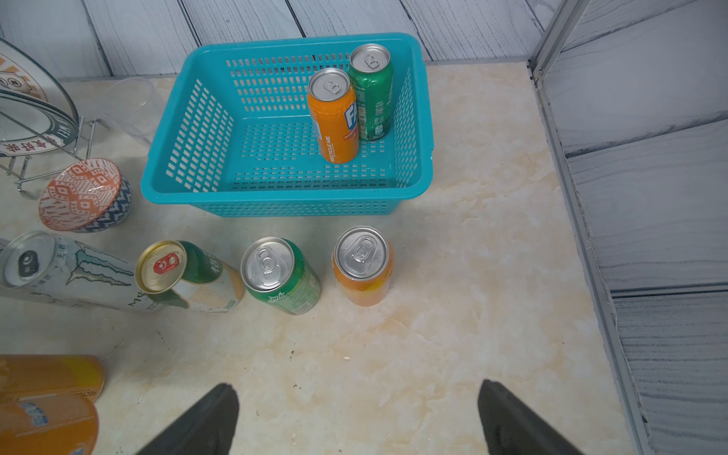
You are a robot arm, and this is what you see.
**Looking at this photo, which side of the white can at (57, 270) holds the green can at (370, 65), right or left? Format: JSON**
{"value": "right"}

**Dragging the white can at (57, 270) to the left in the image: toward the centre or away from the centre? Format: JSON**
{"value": "away from the centre"}

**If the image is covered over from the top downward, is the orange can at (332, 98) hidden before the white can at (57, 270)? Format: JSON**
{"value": "yes"}

